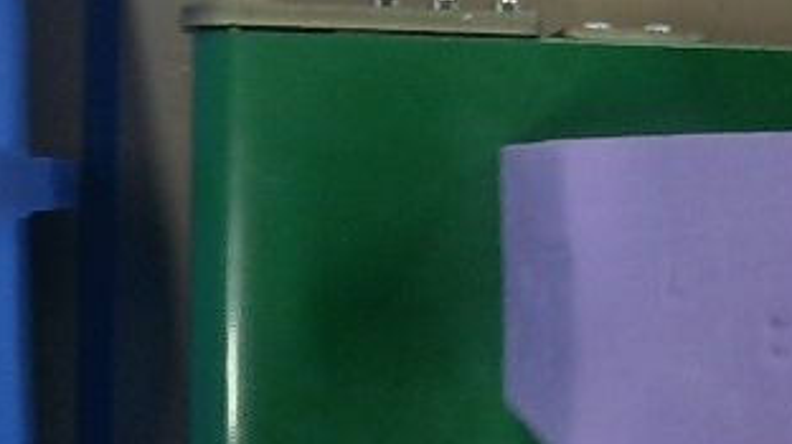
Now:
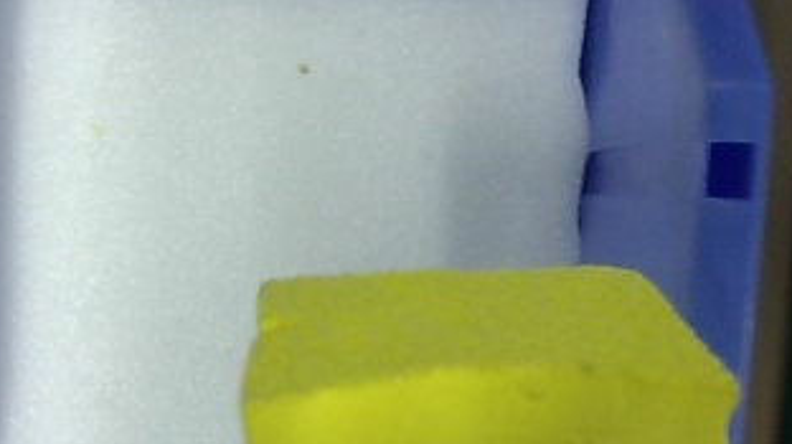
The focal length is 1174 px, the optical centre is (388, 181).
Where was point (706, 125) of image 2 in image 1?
out of view
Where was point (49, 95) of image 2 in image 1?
out of view
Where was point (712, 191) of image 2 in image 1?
out of view
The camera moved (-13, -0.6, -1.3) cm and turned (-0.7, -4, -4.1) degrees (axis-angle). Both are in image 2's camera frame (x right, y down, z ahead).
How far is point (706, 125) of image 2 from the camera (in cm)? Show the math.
Same point in image 1: out of view, so can't triangulate
Estimated depth: about 20.9 cm
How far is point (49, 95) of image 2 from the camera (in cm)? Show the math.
Same point in image 1: out of view, so can't triangulate
Estimated depth: about 31.0 cm
